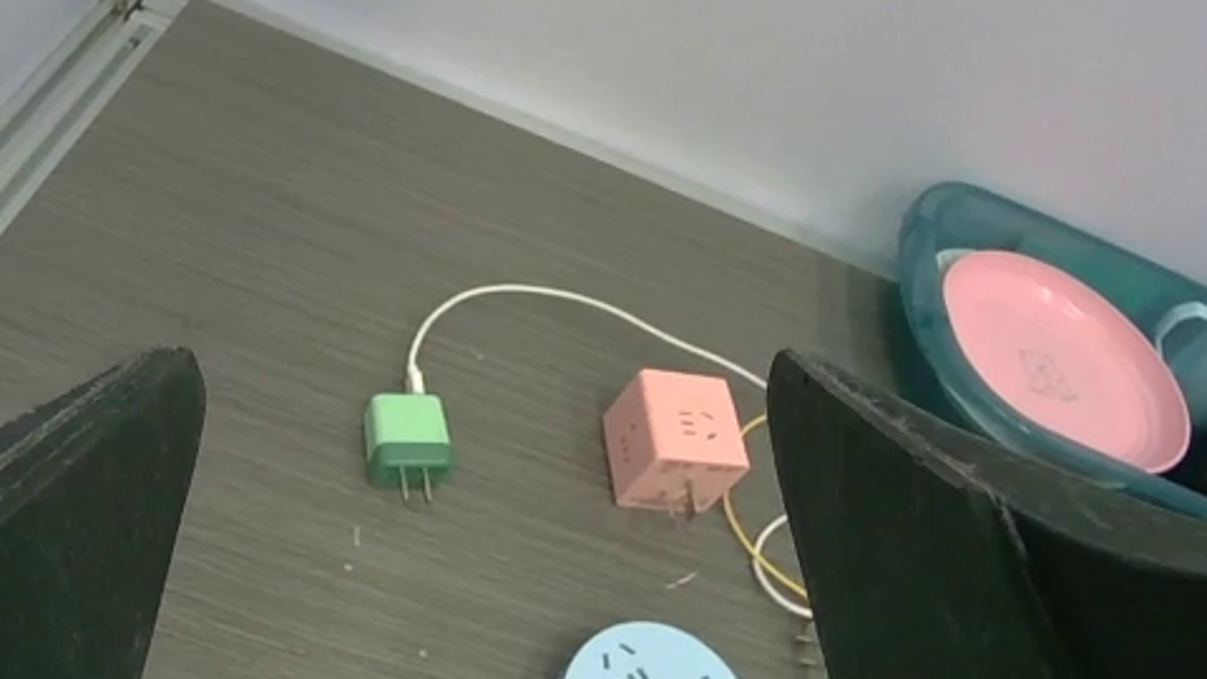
Prompt: Estimate how far from the lens the plug seen at <406, 426> is.
(A) 52.5 cm
(B) 83.4 cm
Response: A

Prompt: Estimate how far from the lens the pink plate seen at <1042, 338> is.
(A) 75.3 cm
(B) 43.9 cm
(C) 25.6 cm
(D) 14.9 cm
Response: A

Prompt: Wider than 8.2 cm? I mean the plug seen at <406, 426>.
(A) No
(B) Yes
Response: A

